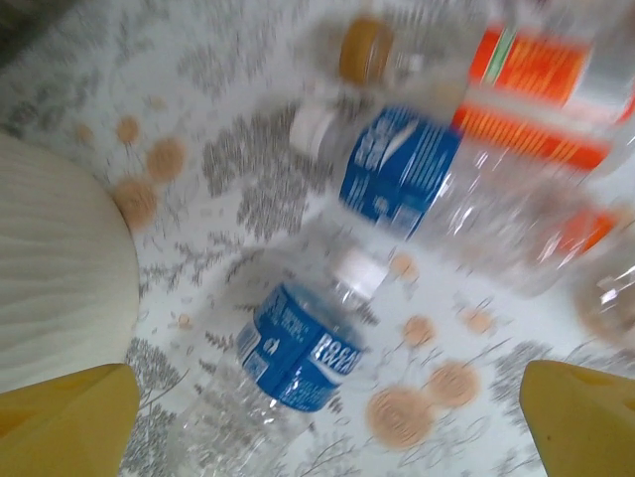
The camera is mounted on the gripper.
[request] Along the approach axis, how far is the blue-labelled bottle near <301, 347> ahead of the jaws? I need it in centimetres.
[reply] It's 8 centimetres.
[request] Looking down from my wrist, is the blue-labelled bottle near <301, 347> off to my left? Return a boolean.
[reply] True
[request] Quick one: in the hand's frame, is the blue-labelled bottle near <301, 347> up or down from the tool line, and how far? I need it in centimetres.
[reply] It's 6 centimetres down in the gripper's frame.
